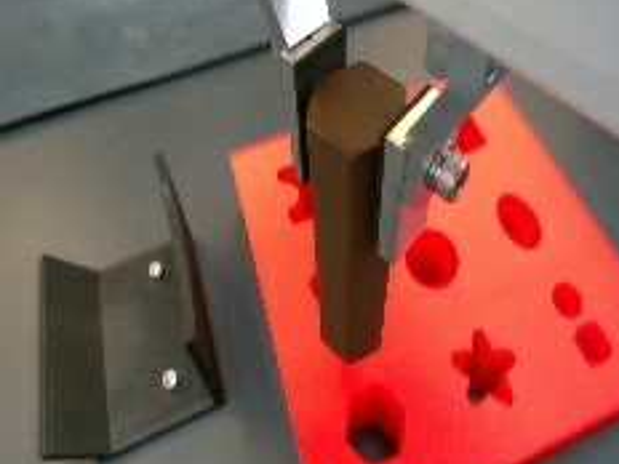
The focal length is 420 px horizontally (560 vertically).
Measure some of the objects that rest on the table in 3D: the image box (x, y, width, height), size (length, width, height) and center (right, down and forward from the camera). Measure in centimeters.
black metal bracket: [40, 157, 184, 302]; [11.6, 10.6, 6.5]; [-12.5, 5.2, 28.5] cm

